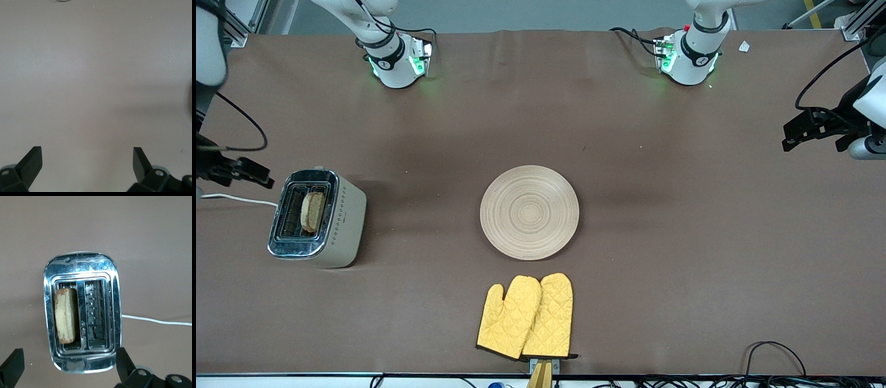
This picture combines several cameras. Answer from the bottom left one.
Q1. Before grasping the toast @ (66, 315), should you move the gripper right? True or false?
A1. False.

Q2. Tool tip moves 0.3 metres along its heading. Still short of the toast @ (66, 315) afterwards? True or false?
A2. False.

